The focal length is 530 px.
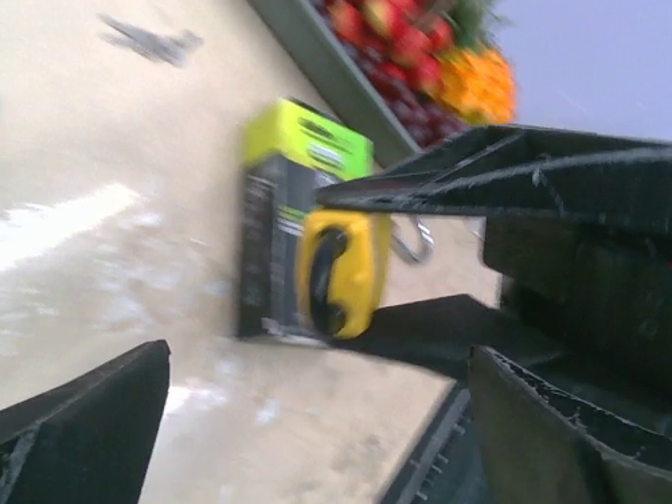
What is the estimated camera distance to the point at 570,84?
2.411 feet

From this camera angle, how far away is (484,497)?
559 millimetres

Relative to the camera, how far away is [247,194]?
41.0cm

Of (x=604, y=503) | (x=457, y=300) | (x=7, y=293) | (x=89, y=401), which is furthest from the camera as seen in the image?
(x=7, y=293)

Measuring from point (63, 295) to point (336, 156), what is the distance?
229mm

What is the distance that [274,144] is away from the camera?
40.0cm

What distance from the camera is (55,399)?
0.323ft

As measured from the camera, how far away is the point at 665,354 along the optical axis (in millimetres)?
152

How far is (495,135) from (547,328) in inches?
3.02

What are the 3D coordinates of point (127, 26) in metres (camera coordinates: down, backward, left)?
(-0.164, -0.386, 0.152)

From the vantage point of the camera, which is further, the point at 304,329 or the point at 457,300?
the point at 304,329

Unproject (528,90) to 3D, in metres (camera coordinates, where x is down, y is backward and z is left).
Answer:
(-0.238, -0.772, -0.285)

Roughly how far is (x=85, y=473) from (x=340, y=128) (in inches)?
14.99

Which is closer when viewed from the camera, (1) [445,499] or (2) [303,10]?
(2) [303,10]

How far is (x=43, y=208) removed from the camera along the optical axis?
0.323 meters

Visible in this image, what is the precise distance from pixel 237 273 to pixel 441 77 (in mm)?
322

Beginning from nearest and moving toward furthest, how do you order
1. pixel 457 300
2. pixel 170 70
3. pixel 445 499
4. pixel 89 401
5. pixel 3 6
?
pixel 89 401, pixel 457 300, pixel 3 6, pixel 170 70, pixel 445 499

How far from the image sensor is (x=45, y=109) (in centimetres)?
33.6

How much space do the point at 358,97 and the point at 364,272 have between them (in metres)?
0.341

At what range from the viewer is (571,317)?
0.182 metres

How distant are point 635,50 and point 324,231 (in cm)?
67.8

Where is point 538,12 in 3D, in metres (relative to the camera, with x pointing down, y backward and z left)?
(-0.326, -0.713, -0.276)

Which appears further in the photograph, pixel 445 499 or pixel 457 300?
pixel 445 499
